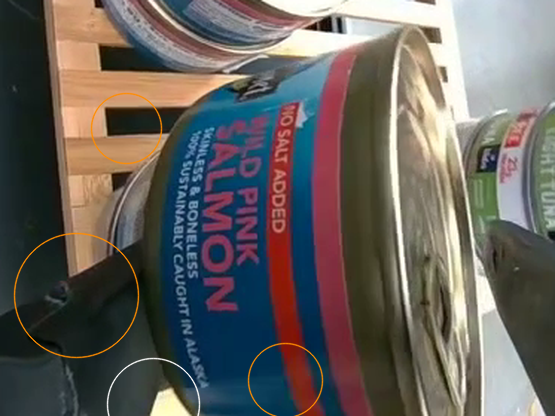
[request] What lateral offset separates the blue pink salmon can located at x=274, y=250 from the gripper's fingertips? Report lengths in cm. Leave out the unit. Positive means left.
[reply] 1.5
